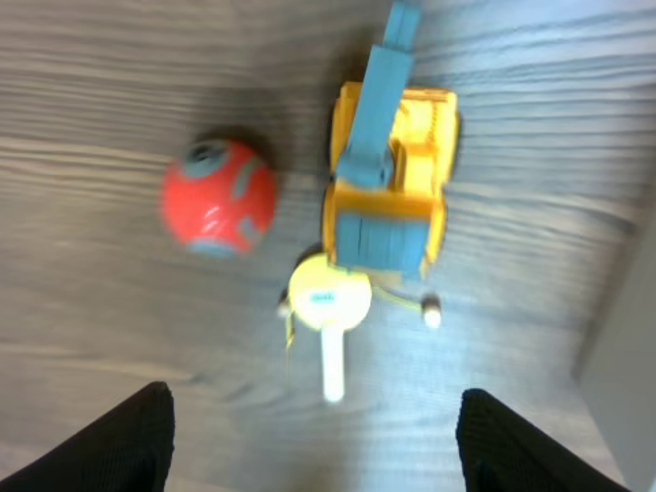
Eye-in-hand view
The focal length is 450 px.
Estimate the camera's range to the spot at pixel (351,332).
A) 29.1 centimeters
B) 55.3 centimeters
A)
How far into the scene is the spot at pixel (339,170), counting from the camera?
A) 8.1 centimeters
B) 73.7 centimeters
C) 35.3 centimeters
D) 16.9 centimeters
D)
Along the viewing direction, how far away is the spot at pixel (40,335)?
A) 33.5 centimeters
B) 70.8 centimeters
A)
How far is the spot at pixel (204,269) from the spot at pixel (111,166)?
A) 4.3 centimeters
B) 8.5 centimeters
B)
Looking at this photo, what's the depth of the spot at pixel (111,166)?
A) 26.7 centimeters
B) 44.5 centimeters
A)
I'm trying to tell which is farther from the camera, the spot at pixel (207,459) or the spot at pixel (204,269).
A) the spot at pixel (204,269)
B) the spot at pixel (207,459)
B)
